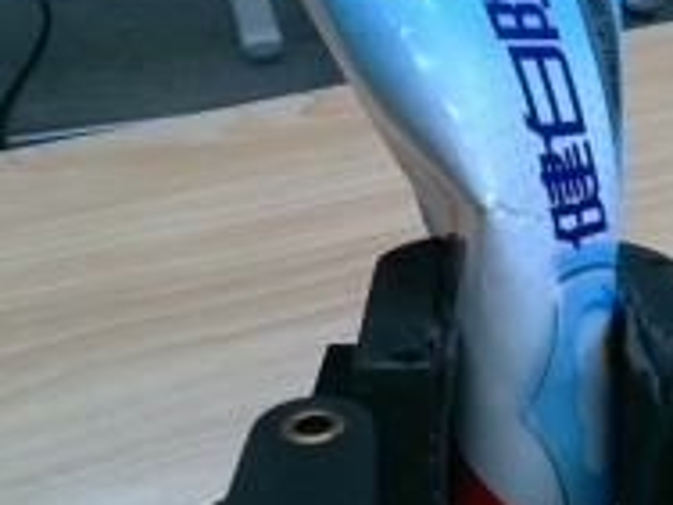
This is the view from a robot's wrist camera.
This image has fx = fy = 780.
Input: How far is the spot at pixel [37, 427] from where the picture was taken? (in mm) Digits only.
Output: 286
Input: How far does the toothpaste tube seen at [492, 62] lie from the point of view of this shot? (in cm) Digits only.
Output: 8.8
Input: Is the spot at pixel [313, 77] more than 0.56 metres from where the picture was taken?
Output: Yes.
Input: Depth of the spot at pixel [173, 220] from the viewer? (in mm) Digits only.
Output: 340
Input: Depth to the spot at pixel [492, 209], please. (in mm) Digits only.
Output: 86
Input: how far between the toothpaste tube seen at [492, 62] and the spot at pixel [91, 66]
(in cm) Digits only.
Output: 135.9
